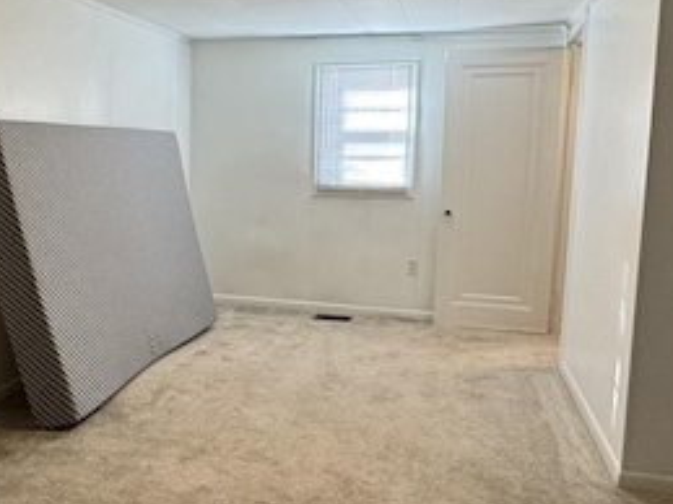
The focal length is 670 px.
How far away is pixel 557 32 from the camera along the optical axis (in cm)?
489

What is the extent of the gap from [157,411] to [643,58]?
2.68 metres

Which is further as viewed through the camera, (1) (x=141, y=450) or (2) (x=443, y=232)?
(2) (x=443, y=232)

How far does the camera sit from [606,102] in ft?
11.4

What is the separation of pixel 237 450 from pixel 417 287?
2688mm

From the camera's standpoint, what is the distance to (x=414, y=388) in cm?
389

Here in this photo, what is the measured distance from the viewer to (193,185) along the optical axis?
18.2 ft

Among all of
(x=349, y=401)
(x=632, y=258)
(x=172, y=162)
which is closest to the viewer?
(x=632, y=258)

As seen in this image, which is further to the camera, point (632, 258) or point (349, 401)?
point (349, 401)

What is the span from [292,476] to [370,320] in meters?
2.62

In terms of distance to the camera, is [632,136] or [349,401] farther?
[349,401]

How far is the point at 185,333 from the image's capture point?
4.44 metres

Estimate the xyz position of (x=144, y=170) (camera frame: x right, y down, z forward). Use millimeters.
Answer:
(-1308, -551, 4340)

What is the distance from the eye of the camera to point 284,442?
10.1 ft

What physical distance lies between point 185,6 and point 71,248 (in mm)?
1807

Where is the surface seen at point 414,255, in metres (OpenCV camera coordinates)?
(0.56, 0.02, 5.34)

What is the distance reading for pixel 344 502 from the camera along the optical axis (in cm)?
260

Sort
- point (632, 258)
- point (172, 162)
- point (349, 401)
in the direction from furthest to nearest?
point (172, 162) → point (349, 401) → point (632, 258)

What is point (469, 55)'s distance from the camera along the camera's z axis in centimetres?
499

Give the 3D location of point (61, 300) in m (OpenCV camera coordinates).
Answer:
(-1.36, 0.23, 3.14)

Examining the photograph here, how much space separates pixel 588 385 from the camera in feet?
11.7

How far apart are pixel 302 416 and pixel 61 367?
1.20 meters

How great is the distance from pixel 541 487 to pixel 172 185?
3.10 meters
